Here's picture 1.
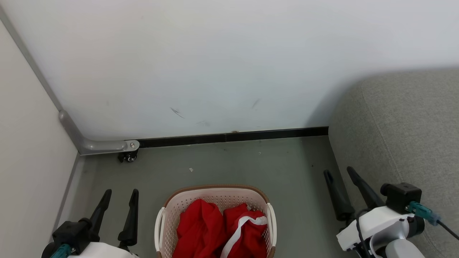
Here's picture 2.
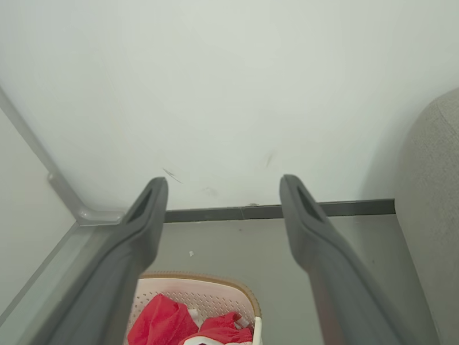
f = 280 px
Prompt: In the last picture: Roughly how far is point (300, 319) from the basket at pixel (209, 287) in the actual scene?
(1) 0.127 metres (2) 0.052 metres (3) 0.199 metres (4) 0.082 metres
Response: 3

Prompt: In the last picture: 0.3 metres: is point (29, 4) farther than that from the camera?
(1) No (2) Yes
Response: 2

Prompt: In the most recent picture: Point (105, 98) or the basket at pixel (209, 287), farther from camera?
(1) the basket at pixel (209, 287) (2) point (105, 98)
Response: 2

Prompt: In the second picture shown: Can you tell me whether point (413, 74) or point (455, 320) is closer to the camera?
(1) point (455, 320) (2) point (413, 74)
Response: 1

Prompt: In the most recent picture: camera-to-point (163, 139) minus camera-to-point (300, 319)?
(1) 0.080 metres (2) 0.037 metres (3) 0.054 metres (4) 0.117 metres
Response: 4

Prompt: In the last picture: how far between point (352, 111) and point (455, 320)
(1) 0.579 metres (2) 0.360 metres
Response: 2

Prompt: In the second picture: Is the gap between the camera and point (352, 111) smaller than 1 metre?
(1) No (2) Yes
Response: 2

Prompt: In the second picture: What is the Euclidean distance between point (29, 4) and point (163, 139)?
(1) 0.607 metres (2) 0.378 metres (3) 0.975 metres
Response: 2

